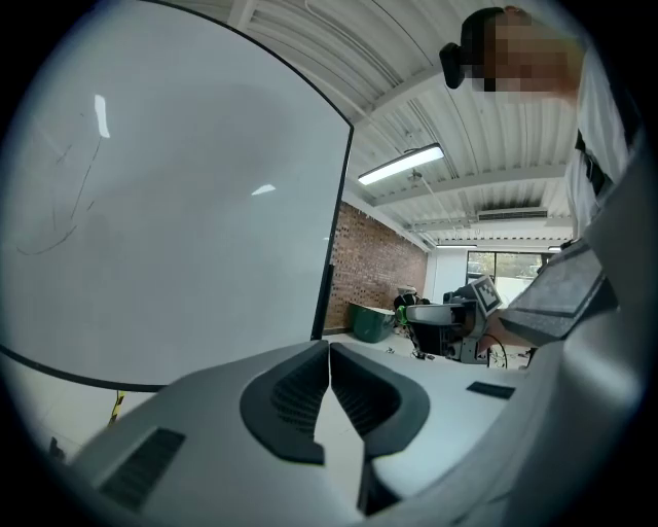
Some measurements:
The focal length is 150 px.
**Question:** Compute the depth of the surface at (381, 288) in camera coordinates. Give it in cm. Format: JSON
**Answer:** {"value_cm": 342.6}

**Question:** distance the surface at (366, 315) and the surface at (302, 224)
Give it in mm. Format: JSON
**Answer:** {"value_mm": 2586}

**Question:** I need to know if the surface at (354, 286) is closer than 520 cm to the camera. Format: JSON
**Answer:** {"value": true}

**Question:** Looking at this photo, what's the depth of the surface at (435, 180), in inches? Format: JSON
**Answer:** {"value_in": 83.0}

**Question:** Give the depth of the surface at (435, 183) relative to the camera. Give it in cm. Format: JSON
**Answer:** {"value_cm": 213.6}

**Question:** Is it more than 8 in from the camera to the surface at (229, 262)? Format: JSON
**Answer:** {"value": true}

